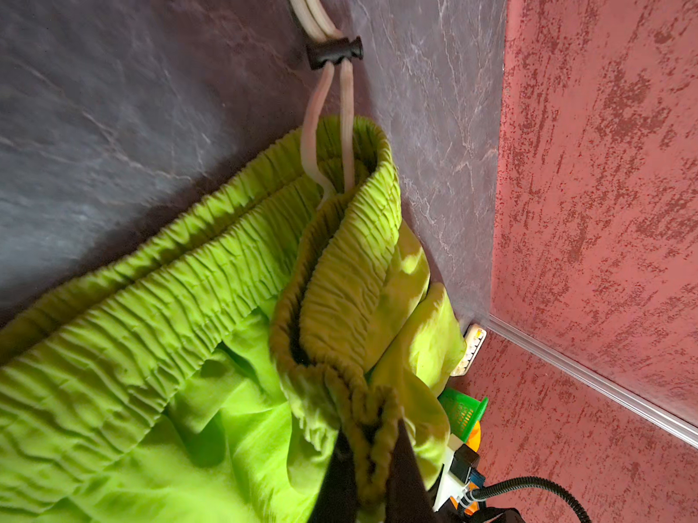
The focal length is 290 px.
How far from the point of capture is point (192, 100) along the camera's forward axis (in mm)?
109

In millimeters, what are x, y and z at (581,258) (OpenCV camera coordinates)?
(380, -5, 451)

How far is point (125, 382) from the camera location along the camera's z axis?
0.11m

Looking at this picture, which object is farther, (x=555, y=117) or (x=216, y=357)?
(x=555, y=117)

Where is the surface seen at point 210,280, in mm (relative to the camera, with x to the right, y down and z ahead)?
(-53, 7, 119)

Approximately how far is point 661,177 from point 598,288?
0.841ft

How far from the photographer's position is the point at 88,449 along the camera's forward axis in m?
0.10

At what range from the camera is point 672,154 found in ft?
0.86

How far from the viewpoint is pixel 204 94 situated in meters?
0.11

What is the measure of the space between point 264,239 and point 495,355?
974 mm

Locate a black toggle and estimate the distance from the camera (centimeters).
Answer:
(335, 53), 12.7 centimeters

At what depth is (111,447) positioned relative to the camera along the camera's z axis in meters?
0.11

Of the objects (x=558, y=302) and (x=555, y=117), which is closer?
(x=555, y=117)

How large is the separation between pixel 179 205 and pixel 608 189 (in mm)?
442

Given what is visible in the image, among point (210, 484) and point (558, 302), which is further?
point (558, 302)

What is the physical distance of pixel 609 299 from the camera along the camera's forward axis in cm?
48.3

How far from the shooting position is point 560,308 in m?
0.61

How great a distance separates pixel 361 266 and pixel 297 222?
38mm
